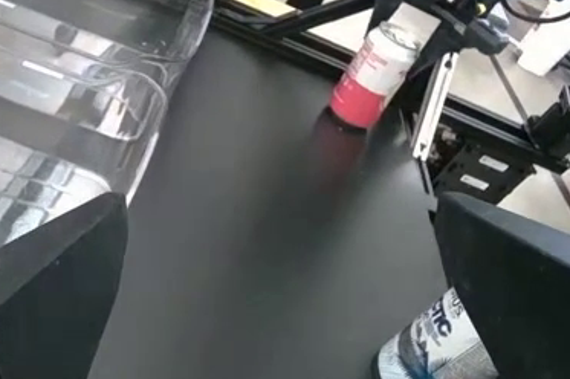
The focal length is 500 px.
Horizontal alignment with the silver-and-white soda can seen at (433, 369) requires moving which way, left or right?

right

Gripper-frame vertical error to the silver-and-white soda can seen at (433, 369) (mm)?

down by 207

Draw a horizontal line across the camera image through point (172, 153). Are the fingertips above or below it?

below

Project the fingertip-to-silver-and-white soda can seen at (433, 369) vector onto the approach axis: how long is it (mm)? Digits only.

161

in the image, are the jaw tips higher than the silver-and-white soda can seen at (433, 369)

yes

